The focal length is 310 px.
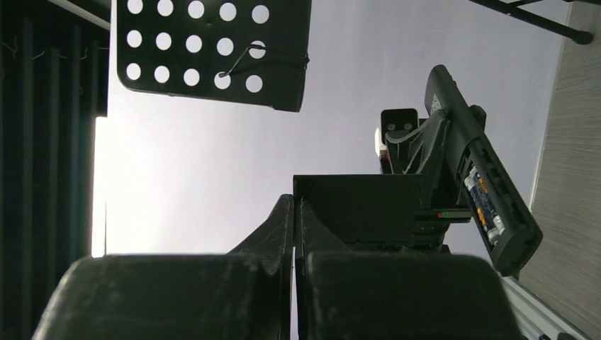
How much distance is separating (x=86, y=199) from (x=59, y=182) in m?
0.20

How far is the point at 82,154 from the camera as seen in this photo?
82.47 inches

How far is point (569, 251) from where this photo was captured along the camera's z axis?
0.47m

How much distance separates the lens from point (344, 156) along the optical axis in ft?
2.25

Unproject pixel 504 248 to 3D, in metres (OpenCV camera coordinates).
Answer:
(0.089, 0.034, 0.133)

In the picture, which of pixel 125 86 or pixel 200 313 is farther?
pixel 125 86

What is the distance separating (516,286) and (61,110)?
252.5cm

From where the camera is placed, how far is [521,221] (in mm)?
130

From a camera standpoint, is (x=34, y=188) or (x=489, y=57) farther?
(x=34, y=188)

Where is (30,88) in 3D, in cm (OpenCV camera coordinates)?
(-155.3, -47.3, 173.0)

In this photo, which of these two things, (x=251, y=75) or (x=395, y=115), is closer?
(x=395, y=115)

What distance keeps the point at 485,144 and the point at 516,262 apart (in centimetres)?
6.1

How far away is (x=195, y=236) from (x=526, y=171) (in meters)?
0.74

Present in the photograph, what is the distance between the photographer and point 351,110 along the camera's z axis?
2.209ft

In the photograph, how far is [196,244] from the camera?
75.3 centimetres

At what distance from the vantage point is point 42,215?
1.86 m

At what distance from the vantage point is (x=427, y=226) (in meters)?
0.25

